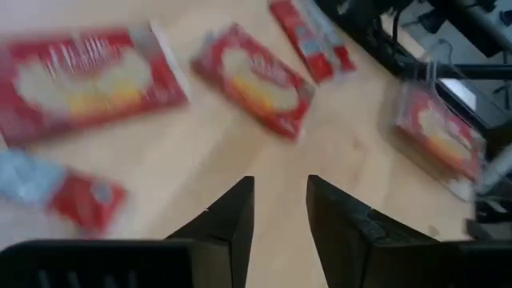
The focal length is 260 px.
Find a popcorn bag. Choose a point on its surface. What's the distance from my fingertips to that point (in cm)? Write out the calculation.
Where the fingertips would meet: pixel (282, 191), depth ≈ 11.0 cm
Popcorn bag: pixel (235, 63), depth ≈ 33.4 cm
Forward = object depth − fingertip depth = 33.4 − 11.0 = 22.4 cm
Right of the fingertips ≈ -3.9 cm
Down from the fingertips ≈ -12.6 cm
Distance = √(forward² + right² + down²) = √(22.4² + (-3.9)² + (-12.6)²) = 26.0 cm
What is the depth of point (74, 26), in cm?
27.4
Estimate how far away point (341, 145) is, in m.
0.371
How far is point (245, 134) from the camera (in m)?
0.312
